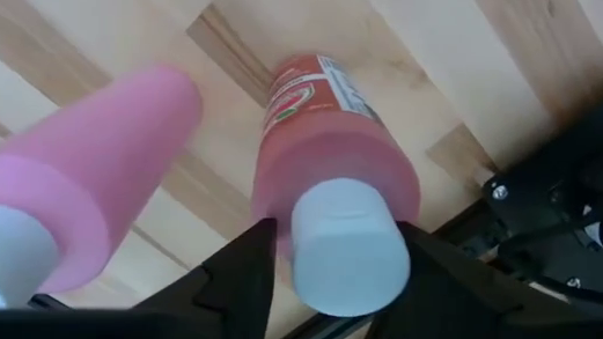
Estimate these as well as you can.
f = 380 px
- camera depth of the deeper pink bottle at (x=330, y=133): 10.4 cm
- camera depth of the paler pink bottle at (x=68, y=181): 10.3 cm
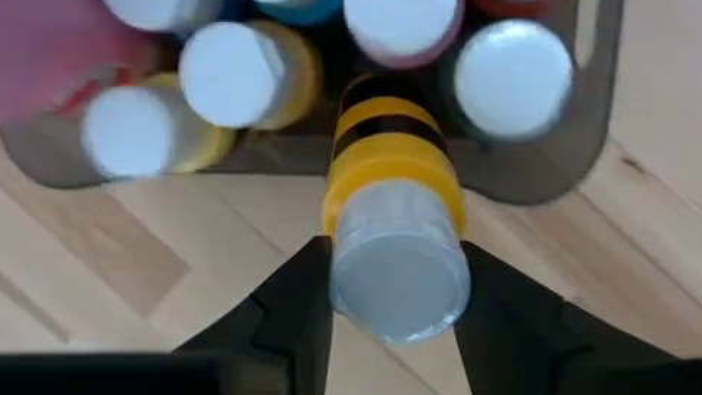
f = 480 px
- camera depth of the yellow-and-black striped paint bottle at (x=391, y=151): 10.6 cm
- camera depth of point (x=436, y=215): 9.2 cm
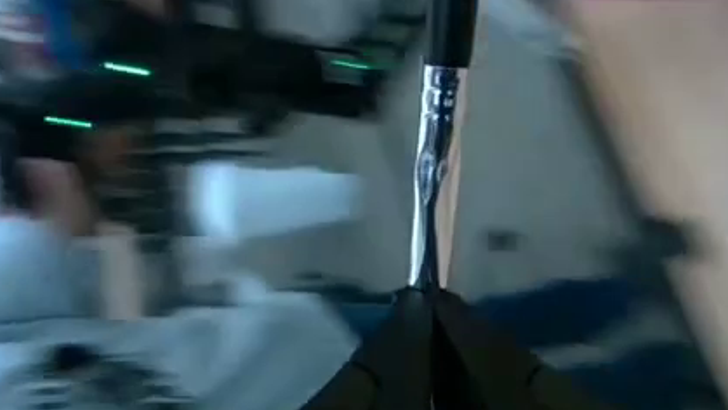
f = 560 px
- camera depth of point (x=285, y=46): 58.5 cm
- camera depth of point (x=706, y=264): 30.1 cm
